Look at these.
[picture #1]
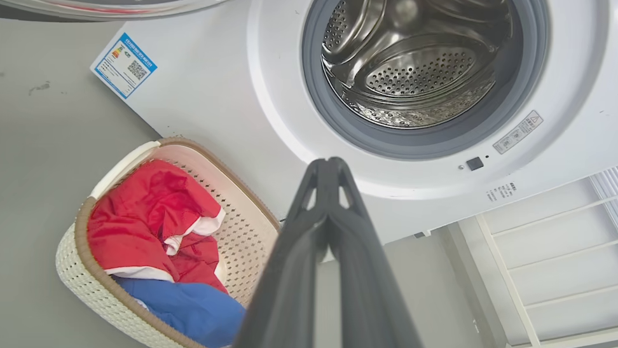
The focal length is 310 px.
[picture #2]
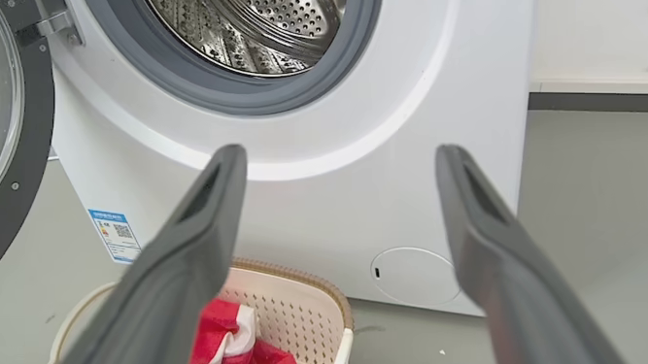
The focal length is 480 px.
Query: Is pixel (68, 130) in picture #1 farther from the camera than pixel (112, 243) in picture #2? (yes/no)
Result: no
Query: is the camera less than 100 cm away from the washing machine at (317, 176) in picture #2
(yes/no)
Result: yes
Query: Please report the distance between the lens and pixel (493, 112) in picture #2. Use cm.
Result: 44.5
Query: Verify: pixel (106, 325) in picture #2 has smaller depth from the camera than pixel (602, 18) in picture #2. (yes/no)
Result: yes
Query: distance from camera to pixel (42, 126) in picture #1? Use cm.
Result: 49.9
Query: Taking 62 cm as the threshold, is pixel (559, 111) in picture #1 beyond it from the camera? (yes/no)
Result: no
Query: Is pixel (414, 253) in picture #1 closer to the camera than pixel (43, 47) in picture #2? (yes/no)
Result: no
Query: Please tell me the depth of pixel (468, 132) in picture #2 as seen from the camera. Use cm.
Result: 46.6
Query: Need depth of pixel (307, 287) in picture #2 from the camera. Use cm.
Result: 57.0
